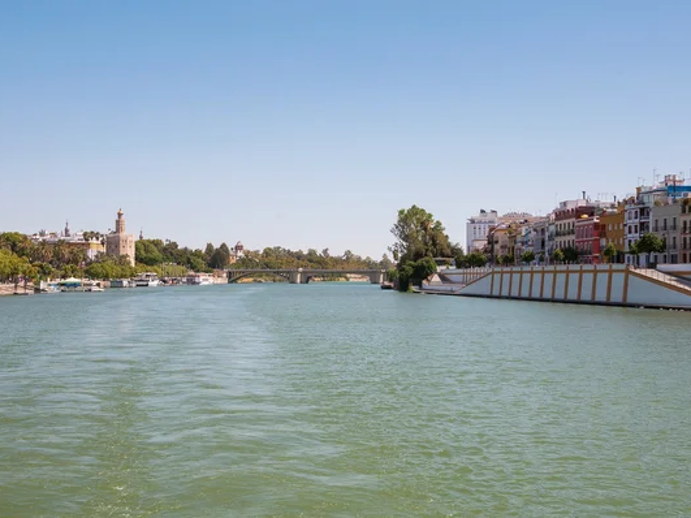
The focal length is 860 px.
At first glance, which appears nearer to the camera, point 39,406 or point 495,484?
point 495,484

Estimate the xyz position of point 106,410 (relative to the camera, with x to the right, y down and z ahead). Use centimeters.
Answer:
(-577, 366, 2081)

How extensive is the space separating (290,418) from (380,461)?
4583mm

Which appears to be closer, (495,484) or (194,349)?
(495,484)

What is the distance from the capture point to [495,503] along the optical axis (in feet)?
43.2

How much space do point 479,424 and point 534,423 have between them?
126cm

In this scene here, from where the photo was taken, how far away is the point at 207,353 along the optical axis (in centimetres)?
3469

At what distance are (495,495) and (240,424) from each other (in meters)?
7.13

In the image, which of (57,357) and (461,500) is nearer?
(461,500)

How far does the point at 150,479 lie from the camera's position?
14.4 meters

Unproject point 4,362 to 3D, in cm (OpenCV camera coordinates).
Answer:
(-1230, 374, 3116)

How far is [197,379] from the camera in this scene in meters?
26.3

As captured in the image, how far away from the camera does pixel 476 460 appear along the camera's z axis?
619 inches

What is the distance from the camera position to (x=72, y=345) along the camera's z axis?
126ft

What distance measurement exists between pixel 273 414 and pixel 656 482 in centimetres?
914

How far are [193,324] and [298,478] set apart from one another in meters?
39.9

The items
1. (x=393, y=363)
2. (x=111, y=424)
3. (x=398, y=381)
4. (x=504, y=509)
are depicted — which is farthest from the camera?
(x=393, y=363)

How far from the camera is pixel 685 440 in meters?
17.5

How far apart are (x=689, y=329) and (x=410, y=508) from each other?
38820 mm

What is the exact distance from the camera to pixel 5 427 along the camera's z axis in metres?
18.7

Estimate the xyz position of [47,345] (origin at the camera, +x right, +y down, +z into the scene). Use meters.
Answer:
(-13.24, 3.85, 38.34)

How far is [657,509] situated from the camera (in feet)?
42.2

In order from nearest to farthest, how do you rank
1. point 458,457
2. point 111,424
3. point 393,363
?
point 458,457 → point 111,424 → point 393,363
